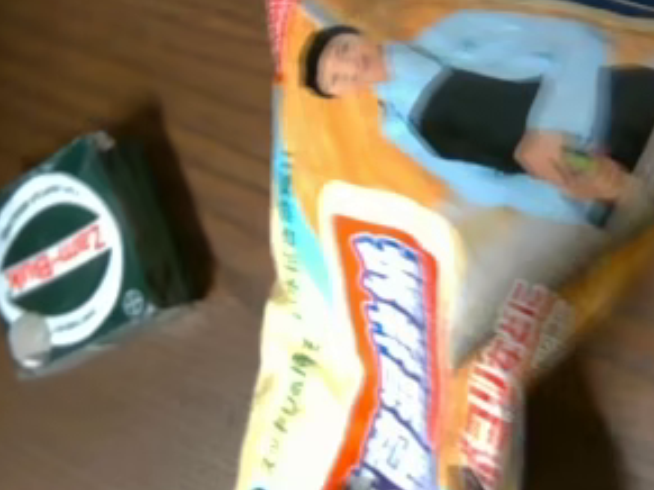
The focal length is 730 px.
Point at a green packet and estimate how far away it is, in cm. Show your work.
Position in the image: (88, 273)
Edges: (44, 162), (111, 343)
Size in pixels = √((111 - 44)² + (343 - 162)²) = 193 px
Physical size ≈ 6.2 cm
Distance from the camera = focal length × physical size / size in pixels = 730 × 6.2 / 193 = 23.5 cm
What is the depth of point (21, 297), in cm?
23.9
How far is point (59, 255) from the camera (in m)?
0.233
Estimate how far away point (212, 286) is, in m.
0.241
